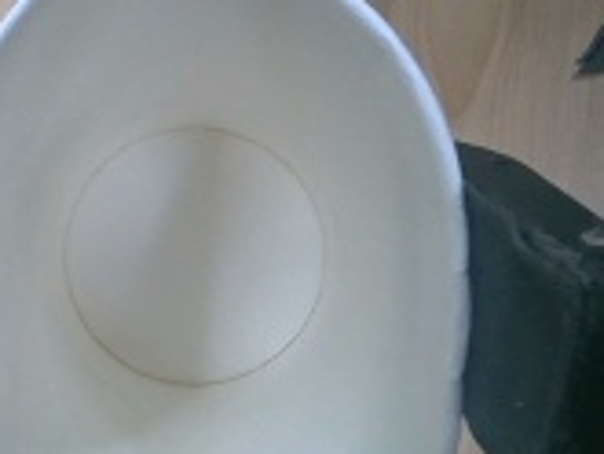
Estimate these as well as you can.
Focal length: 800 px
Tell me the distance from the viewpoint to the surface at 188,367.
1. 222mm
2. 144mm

2

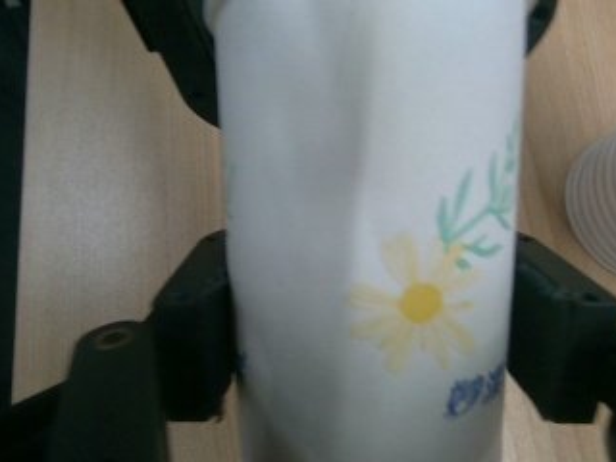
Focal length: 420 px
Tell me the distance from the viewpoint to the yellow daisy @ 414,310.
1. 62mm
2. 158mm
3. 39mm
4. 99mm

1

